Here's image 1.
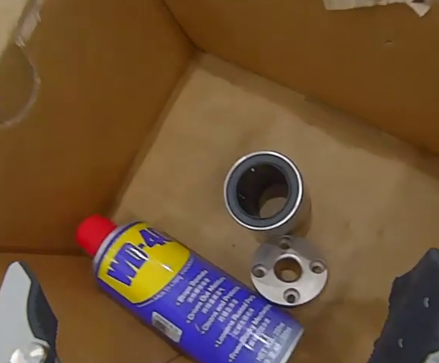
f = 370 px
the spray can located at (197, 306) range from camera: 23.5 cm
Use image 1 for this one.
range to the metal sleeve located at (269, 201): 29.1 cm
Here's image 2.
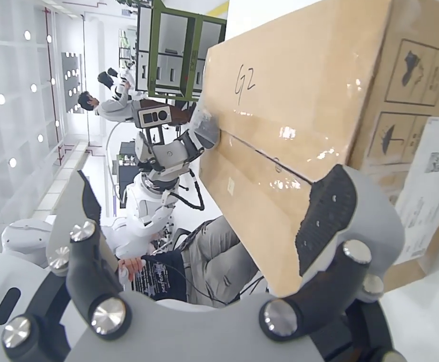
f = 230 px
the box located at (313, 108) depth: 15.6 cm
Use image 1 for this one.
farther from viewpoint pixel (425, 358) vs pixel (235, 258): pixel (235, 258)
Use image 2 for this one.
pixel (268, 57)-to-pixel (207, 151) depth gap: 19.7 cm
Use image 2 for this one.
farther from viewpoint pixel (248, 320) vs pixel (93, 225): pixel (93, 225)
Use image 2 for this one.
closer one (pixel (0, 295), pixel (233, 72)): pixel (233, 72)
